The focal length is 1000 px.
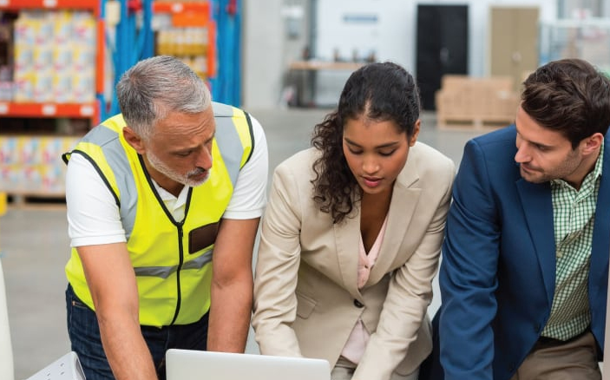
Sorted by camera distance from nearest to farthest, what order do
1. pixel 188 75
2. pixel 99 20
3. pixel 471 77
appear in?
pixel 188 75, pixel 99 20, pixel 471 77

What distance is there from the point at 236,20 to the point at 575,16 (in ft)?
20.7

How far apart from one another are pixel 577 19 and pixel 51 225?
11336 millimetres

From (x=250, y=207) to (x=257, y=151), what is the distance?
139 mm

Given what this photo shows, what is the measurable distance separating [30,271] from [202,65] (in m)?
4.51

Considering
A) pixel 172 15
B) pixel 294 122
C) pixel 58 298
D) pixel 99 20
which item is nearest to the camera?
pixel 58 298

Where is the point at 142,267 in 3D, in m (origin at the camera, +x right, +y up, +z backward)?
(-0.39, -0.19, -2.40)

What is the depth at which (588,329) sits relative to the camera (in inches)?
96.6

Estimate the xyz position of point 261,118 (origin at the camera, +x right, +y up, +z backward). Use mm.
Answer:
(-627, 1035, -14453)

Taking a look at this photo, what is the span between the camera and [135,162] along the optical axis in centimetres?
225

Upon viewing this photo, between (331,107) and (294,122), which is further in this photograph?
(331,107)

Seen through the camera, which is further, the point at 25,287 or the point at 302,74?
the point at 302,74

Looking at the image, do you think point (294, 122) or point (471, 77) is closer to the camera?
point (294, 122)

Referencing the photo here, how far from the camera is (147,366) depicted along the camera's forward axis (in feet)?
6.91

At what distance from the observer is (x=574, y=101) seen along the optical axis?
6.62ft

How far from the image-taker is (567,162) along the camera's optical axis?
2.09m

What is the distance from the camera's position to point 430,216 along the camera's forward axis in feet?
7.92

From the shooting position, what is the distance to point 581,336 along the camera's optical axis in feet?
8.07

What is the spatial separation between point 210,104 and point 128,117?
17 cm

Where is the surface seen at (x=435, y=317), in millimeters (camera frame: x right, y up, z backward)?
(361, -355, -2744)

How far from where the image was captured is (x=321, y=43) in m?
17.9

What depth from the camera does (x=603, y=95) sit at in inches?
81.2

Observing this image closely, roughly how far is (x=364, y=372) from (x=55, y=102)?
242 inches
